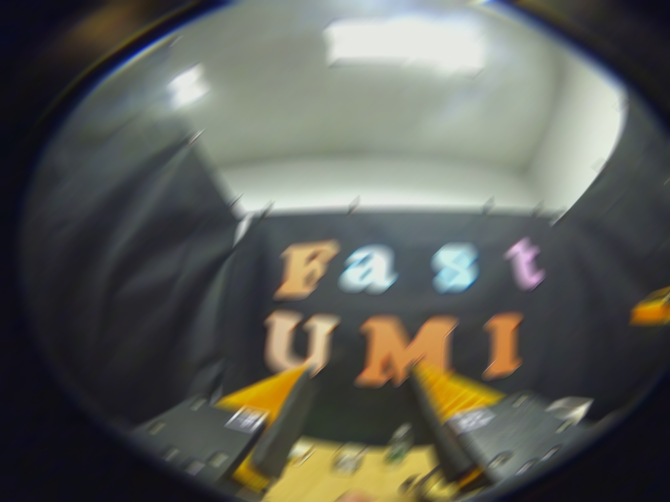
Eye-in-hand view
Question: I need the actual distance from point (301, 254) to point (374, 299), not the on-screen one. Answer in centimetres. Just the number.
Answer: 27.4

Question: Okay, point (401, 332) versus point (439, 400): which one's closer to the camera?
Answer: point (439, 400)

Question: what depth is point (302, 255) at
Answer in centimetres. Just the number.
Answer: 68.7

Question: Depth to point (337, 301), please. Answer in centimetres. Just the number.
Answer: 60.2

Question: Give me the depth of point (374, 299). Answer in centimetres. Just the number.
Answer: 58.3

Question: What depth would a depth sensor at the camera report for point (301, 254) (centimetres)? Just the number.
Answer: 69.0

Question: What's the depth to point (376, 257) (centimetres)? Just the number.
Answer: 63.7

